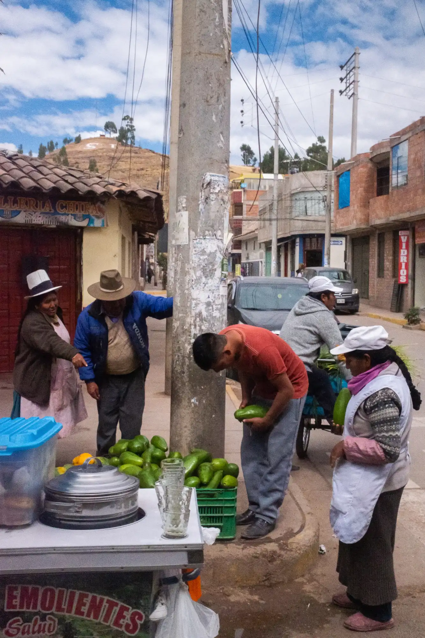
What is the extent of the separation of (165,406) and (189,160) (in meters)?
5.01

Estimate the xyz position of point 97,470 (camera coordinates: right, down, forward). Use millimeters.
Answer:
(-461, 603, 2520)

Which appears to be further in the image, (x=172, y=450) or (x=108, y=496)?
(x=172, y=450)

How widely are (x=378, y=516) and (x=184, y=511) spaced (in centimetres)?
150

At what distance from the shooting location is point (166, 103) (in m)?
12.3

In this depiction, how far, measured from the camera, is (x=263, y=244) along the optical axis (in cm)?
5581

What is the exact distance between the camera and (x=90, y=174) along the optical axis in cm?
1124

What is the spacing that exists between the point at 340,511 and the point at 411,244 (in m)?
24.0

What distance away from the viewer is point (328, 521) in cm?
520

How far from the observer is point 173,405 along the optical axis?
4.68 m

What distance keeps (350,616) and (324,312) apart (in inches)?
112

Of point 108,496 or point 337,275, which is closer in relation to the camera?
point 108,496

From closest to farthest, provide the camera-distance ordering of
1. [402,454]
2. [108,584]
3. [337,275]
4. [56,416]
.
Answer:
[108,584], [402,454], [56,416], [337,275]

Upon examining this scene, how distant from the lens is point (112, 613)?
2346 mm

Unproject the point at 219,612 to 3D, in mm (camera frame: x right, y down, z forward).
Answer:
(41, 1729, 3717)

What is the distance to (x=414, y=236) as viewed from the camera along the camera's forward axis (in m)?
25.6

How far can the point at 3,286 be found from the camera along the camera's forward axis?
10.3 metres

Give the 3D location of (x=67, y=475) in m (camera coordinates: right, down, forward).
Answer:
(-0.57, 0.61, 2.47)

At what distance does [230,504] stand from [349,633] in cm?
103

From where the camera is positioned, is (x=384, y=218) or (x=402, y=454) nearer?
(x=402, y=454)

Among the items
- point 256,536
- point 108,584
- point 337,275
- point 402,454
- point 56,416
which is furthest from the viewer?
point 337,275

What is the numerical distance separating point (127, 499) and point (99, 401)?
2.77m

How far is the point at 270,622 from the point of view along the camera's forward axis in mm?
3629
